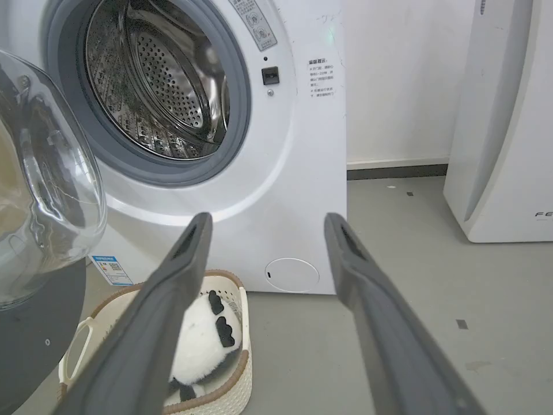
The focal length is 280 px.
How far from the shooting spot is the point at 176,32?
696mm

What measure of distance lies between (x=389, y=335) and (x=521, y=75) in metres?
0.638

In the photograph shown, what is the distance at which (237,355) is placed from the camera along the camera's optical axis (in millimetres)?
510

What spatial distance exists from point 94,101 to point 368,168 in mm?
801

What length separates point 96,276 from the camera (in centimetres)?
82.4

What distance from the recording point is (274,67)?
14.92 inches

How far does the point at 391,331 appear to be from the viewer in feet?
0.227

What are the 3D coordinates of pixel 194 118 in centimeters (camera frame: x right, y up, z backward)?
(-24.2, 26.5, -82.8)

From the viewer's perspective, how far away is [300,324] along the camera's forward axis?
23.92 inches

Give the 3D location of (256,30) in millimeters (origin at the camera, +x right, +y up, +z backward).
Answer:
(-26, 226, -355)

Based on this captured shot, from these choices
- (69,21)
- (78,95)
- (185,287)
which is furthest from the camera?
(78,95)

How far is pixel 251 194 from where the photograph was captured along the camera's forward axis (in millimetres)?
506

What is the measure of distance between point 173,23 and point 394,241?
79.2 cm

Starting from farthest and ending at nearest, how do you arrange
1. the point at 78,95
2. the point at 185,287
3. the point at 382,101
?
the point at 382,101 > the point at 78,95 > the point at 185,287

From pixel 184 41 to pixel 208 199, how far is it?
1.518 feet

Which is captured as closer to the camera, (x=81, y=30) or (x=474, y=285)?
(x=81, y=30)

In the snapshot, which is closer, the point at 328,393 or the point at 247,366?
the point at 247,366

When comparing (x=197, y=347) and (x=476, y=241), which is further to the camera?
(x=476, y=241)

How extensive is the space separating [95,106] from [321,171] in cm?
44.2

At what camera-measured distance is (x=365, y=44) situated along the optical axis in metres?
0.759

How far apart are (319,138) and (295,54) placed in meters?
0.115

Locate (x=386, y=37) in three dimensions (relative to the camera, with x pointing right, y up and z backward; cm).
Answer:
(28.9, 44.5, -74.3)

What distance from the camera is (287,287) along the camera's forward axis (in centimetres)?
62.5
